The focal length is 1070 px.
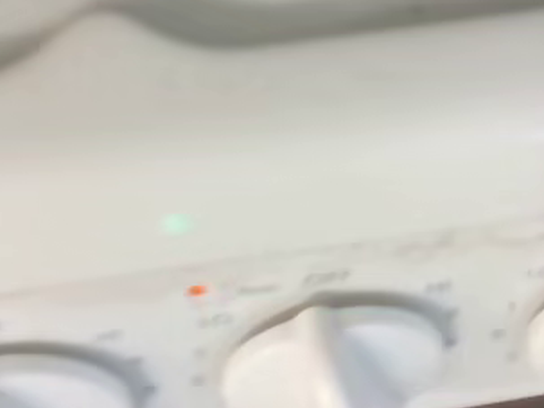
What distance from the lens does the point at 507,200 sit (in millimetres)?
204

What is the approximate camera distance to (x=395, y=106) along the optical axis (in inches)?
7.50

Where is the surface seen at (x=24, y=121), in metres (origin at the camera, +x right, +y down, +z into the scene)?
(-0.042, -0.014, 0.184)

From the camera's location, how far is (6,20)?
0.196 metres

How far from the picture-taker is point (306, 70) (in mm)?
190

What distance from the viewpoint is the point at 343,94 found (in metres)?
0.190

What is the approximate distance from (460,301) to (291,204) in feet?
0.192

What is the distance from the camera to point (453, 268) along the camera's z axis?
0.738 ft

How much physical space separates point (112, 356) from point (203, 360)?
0.067ft

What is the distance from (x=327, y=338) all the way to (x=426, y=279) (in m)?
0.025

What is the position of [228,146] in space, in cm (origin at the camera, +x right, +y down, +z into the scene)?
(-0.8, -1.0, 18.7)

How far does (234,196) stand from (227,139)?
0.43 inches

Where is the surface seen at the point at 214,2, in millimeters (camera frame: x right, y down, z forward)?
(-11, -38, 200)

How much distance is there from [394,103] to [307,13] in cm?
2.6

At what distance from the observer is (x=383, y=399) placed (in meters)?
0.237

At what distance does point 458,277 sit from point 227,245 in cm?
5.6

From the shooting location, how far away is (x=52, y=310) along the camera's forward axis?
21.0cm

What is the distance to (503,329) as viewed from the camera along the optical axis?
24.7 centimetres
